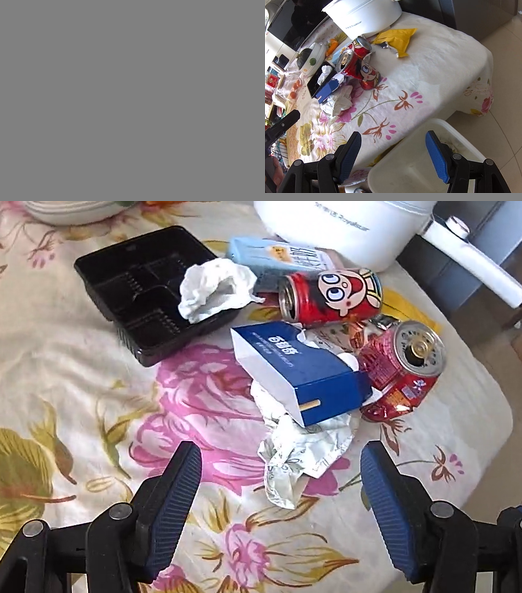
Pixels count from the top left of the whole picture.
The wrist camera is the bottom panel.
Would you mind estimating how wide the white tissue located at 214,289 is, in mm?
59 mm
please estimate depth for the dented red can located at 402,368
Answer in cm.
21.1 cm
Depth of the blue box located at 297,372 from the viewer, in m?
0.188 m
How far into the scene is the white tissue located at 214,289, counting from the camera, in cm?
23.3 cm
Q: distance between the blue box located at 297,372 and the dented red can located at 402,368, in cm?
7.7 cm
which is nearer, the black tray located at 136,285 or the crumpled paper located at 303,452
the crumpled paper
